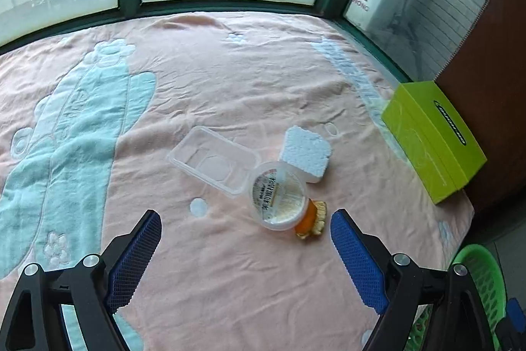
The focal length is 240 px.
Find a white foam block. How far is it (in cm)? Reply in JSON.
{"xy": [305, 149], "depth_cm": 28.2}
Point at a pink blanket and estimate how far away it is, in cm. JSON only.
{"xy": [235, 302], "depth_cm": 18.9}
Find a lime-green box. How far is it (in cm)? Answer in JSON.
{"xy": [429, 129], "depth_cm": 29.9}
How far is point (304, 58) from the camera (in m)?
0.461
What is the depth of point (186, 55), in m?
0.385
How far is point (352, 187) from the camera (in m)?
0.293
